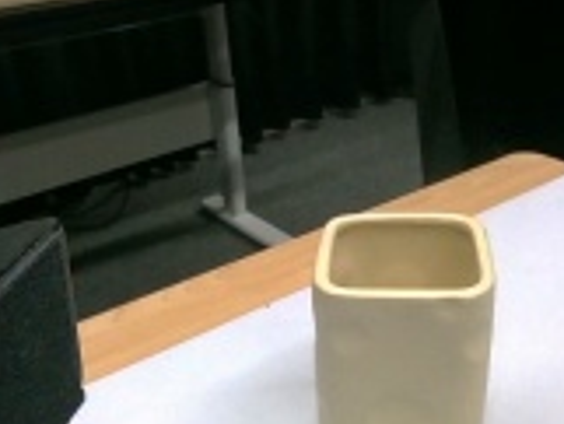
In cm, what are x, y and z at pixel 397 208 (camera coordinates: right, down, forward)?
(10.7, -0.2, 69.9)

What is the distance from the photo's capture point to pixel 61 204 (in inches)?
91.31

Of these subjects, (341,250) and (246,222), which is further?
(246,222)

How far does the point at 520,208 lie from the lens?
0.640m

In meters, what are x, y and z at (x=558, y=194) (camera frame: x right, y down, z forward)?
(0.244, -0.015, 0.659)

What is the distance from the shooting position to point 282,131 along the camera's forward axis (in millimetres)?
2813

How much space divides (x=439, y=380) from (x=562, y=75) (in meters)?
1.336

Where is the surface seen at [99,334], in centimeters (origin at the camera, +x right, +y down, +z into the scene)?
(-12.8, 8.8, 54.4)

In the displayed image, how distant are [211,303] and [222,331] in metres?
0.071

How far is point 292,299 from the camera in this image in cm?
53.4

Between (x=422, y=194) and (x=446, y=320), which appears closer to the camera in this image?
(x=446, y=320)

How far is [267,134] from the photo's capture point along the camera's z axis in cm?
277.7

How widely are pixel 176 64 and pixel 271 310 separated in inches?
78.16

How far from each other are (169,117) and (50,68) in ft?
1.360

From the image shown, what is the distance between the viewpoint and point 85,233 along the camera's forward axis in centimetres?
218.0

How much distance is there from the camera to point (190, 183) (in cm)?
244.3

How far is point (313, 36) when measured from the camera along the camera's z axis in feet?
9.146

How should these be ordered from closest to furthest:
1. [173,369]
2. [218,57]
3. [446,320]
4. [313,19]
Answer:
1. [446,320]
2. [173,369]
3. [218,57]
4. [313,19]

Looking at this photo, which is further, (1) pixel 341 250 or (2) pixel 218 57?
(2) pixel 218 57

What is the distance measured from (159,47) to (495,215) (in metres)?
1.872

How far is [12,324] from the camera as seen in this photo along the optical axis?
0.085m

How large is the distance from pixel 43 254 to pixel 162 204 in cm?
223.7

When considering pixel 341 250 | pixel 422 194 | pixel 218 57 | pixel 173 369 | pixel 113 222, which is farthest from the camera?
pixel 113 222
